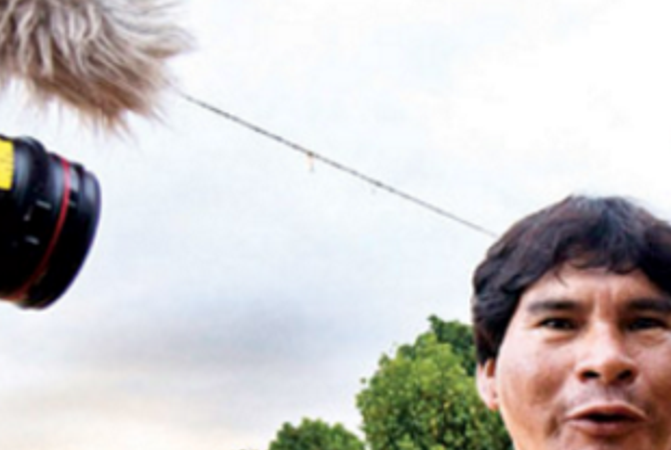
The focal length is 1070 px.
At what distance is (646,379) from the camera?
1824mm

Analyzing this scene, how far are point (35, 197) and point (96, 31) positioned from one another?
252mm

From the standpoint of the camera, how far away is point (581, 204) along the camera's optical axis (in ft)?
7.10

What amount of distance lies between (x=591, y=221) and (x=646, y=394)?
40 centimetres

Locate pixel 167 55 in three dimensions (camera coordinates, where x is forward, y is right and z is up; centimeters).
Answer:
(154, -23, 24)

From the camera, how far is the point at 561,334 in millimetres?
1946

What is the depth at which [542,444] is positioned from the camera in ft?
6.23

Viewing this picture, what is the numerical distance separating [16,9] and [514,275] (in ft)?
3.60

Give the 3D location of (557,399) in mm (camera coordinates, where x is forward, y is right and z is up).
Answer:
(1878, 395, -310)

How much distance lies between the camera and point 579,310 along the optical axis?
1945mm

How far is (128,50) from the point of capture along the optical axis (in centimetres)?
147

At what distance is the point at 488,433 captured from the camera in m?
23.0

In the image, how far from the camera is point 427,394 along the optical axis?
2456cm

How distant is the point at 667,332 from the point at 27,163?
114 centimetres

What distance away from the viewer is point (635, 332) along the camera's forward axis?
75.2 inches

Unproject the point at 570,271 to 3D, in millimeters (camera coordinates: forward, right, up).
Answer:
(2007, 444, -88)
